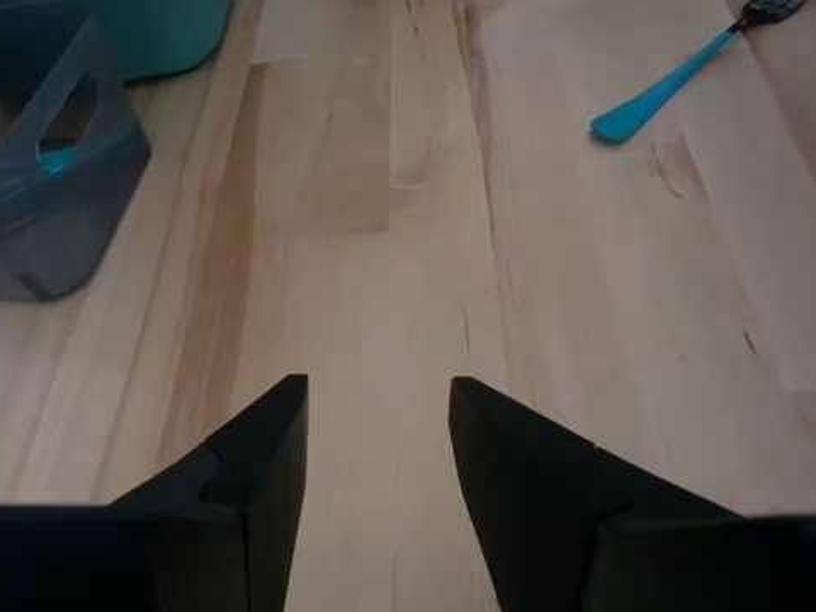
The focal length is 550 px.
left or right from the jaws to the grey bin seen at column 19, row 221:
Left
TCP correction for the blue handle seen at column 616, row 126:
Right by 12 centimetres and up by 5 centimetres
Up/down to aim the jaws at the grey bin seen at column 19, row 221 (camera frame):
Up
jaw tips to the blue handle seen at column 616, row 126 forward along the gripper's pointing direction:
18 centimetres
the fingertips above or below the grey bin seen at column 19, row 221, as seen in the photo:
Below
